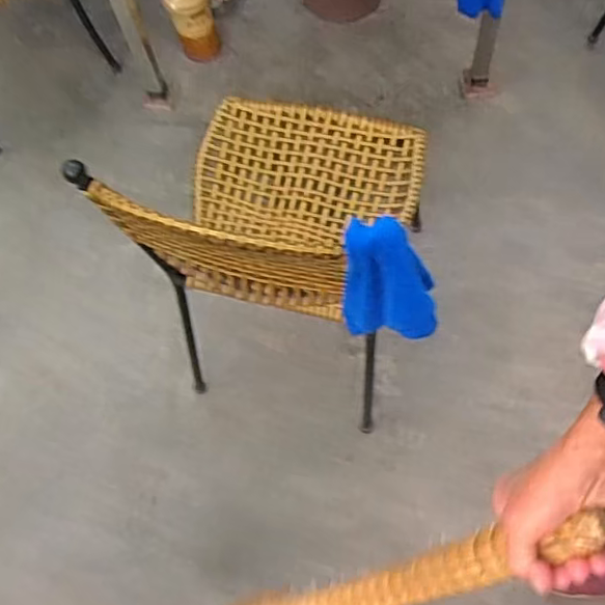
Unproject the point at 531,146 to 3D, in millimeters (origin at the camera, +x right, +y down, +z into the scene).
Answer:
(482, -320, 1365)

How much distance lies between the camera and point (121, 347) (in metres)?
1.246

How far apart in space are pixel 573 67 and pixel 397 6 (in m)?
0.421

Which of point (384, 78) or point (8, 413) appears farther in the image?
point (384, 78)

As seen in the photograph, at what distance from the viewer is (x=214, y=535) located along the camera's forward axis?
1.074m

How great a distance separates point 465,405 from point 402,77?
76.2cm

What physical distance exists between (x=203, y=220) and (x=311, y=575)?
589 millimetres

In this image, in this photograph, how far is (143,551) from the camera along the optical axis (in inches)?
42.12

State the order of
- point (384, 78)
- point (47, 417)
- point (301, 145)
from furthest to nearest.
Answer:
point (384, 78)
point (47, 417)
point (301, 145)

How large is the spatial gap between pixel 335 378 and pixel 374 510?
0.812 ft

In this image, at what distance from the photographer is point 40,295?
1312 millimetres

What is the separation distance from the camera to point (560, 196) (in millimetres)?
1295

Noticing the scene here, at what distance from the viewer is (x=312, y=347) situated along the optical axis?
1205 millimetres

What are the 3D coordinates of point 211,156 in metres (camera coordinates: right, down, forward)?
(-0.139, -0.220, 1.023)

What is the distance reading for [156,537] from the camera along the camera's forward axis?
1.079m

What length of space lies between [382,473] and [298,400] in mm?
202

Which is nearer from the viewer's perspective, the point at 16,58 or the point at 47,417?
the point at 47,417

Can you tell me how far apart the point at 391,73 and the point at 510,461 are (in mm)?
889

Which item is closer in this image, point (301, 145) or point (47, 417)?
point (301, 145)

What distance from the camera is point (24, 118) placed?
1.548 meters

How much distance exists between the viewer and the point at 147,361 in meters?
1.225

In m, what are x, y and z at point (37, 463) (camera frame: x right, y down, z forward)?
(-0.473, 0.293, 1.163)

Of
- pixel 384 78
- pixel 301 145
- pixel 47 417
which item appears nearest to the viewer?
pixel 301 145
